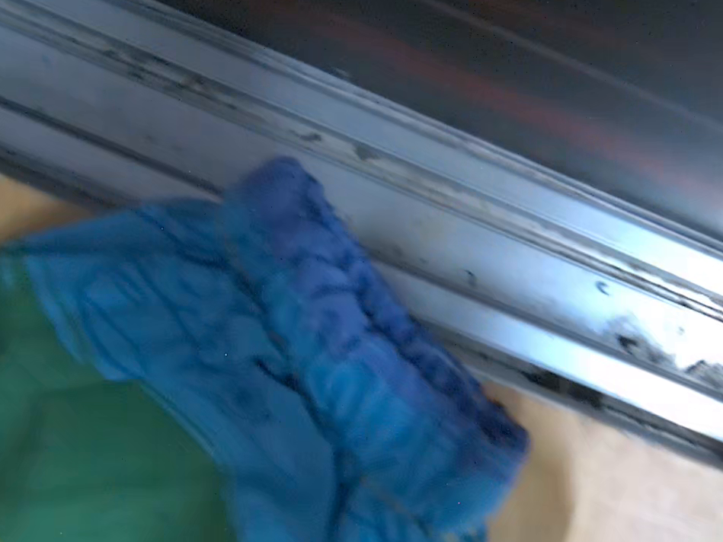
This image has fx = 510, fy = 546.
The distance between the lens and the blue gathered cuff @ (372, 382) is 11.3 cm.
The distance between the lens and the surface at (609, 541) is 10.7 cm.
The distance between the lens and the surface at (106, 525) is 12.2 cm.
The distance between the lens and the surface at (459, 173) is 16.2 cm.
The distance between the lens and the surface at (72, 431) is 12.8 cm.
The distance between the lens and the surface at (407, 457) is 11.0 cm.
